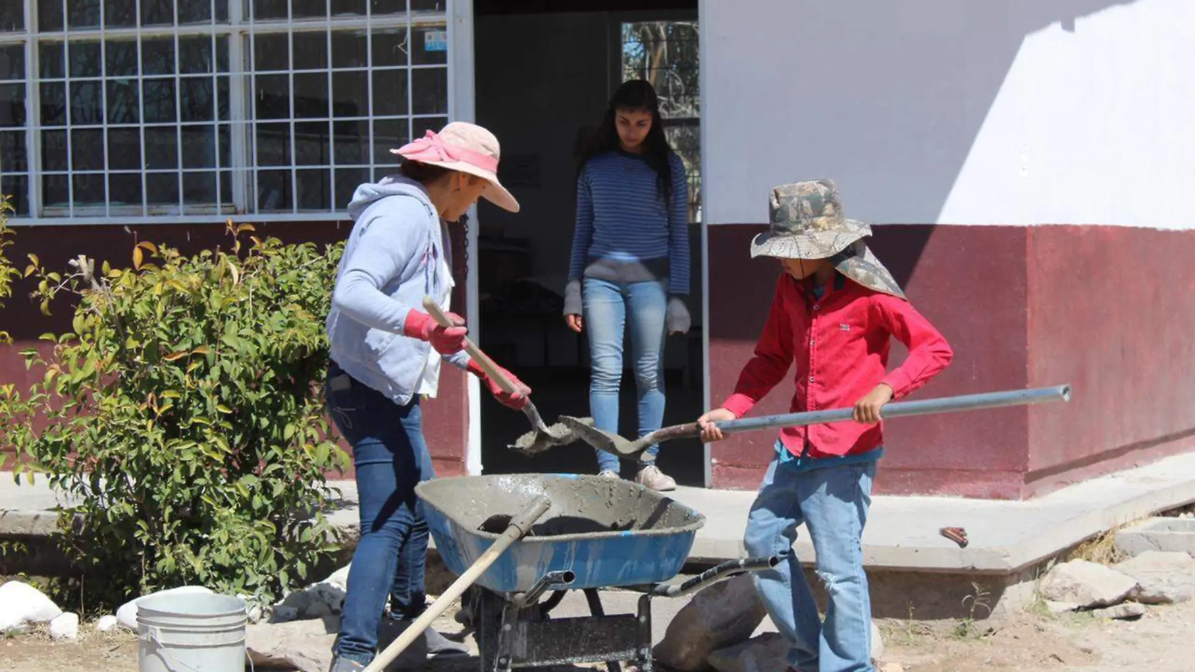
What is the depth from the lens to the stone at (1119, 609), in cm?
624.2
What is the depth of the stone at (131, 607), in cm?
595.7
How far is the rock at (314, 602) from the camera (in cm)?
596.9
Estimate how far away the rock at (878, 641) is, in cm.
564.5
